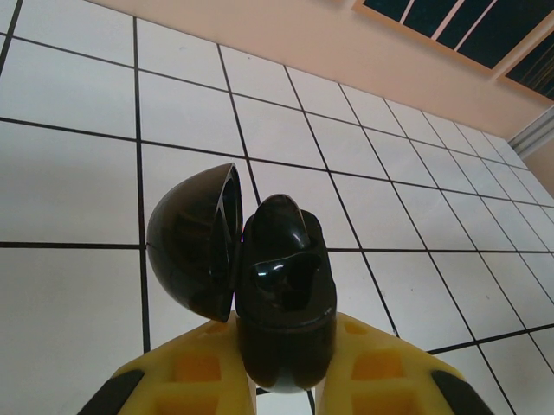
| the point at x=473, y=41 to the black charging case at x=279, y=290 dist (inches) | 24.7 |
| measured depth of the point at x=338, y=229 (inches) | 13.1 |
| Distance (the point at x=73, y=326, the point at x=490, y=44) (inches) | 26.4 |
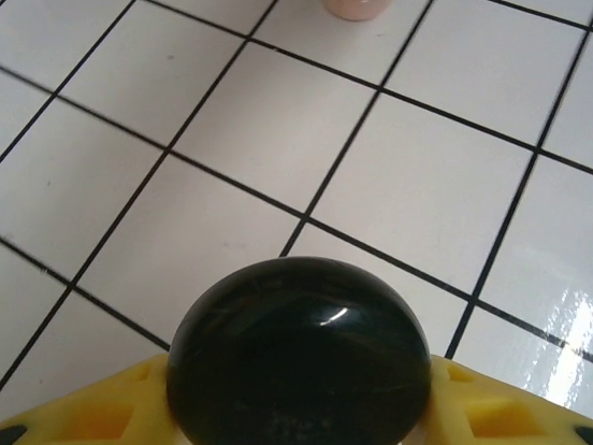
| the point at x=300, y=419 to the glossy black round charging case at x=299, y=364 dist (inches) | 0.4 |
| measured depth of the glossy black round charging case at x=299, y=364 (inches) | 2.6 |
| Distance (the point at x=424, y=86, the point at x=553, y=336) (inches) | 6.4 |
